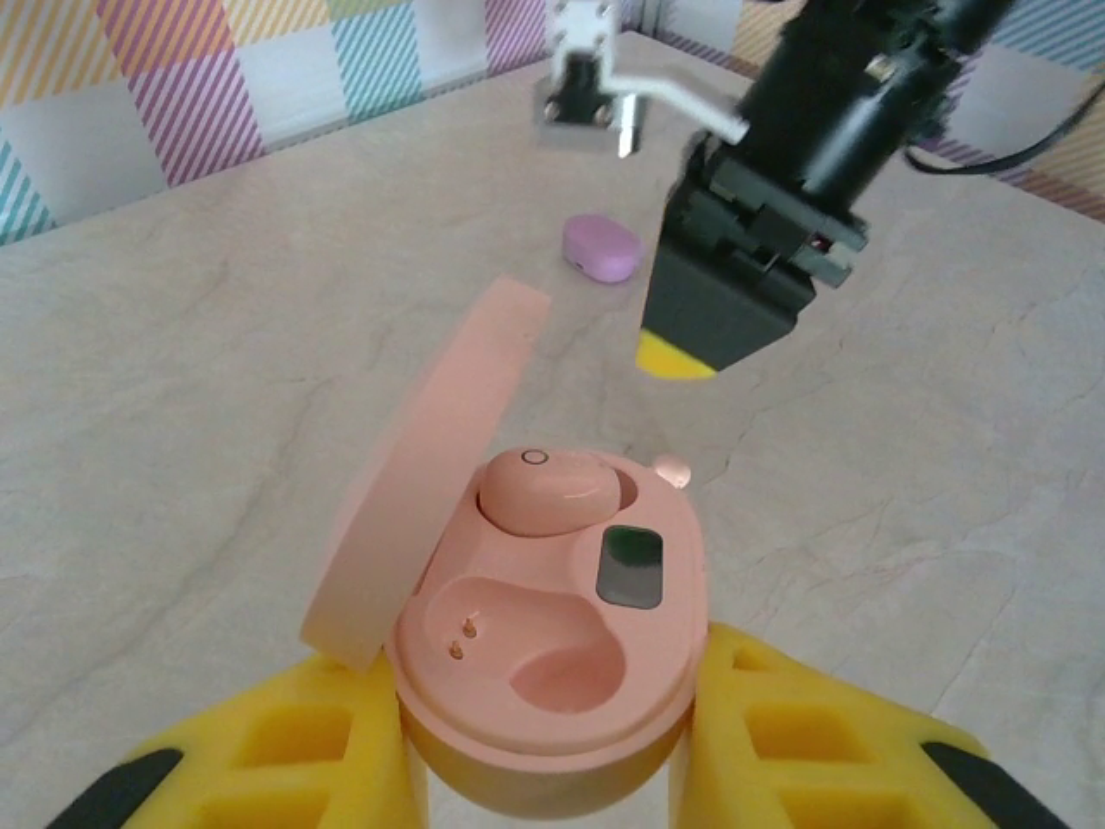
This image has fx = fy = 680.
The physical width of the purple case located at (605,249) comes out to 5.8cm.
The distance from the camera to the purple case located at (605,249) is 46.5cm.
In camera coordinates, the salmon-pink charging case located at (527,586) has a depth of 8.6cm.
